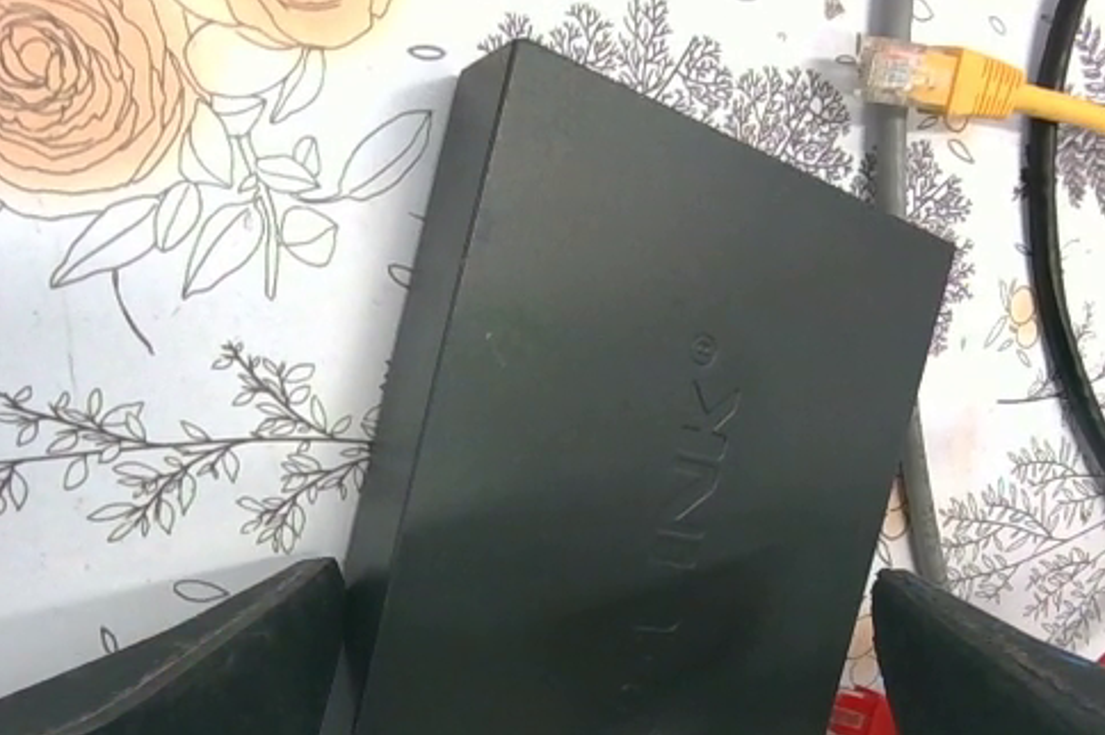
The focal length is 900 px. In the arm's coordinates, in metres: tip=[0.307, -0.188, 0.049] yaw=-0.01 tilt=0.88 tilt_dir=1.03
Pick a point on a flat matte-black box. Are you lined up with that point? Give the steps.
Flat matte-black box: pixel (613, 494)
Going straight down, the gripper lands at: (608, 586)
Gap right in the picture ≈ 0.000 m
Gap up in the picture ≈ 0.016 m
Picture right, in the arm's axes = (cos(yaw), sin(yaw)) = (cos(-0.01), sin(-0.01)) = (1.000, -0.010)
Picture up, in the arm's axes = (-sin(yaw), cos(yaw)) = (0.010, 1.000)
Move = gap right × picture right + gap up × picture up = 0.000 × (1.000, -0.010) + 0.016 × (0.010, 1.000) = (0.000, 0.016) m
New position = tip + move = (0.307, -0.188) + (0.000, 0.016) = (0.307, -0.172) m
Length of the move = √(0.000² + 0.016²) = 0.016 m
Lined up (within 0.02 m)? 0.016 < 0.02, so yes
